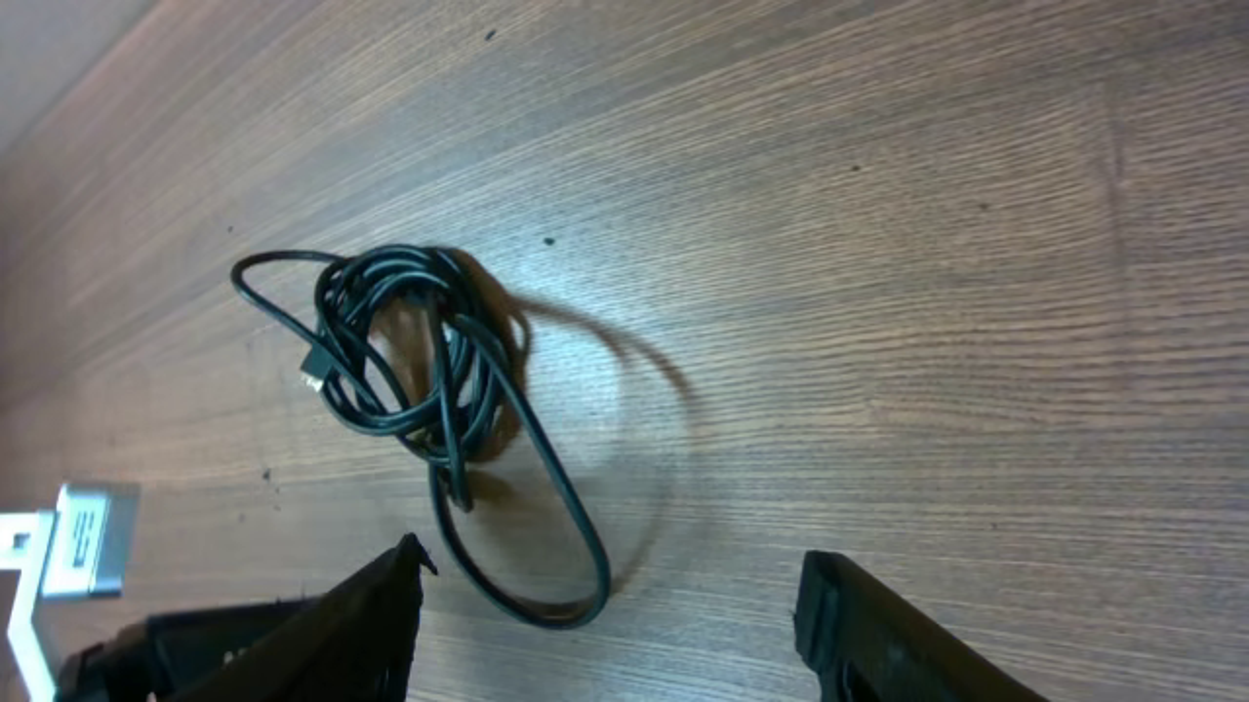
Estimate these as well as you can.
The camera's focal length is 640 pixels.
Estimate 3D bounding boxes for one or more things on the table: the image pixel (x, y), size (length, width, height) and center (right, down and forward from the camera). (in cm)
- coiled black cable: [473, 373]; [25.2, 10.8, 3.4]; [-9.7, 2.8, 31.8] cm

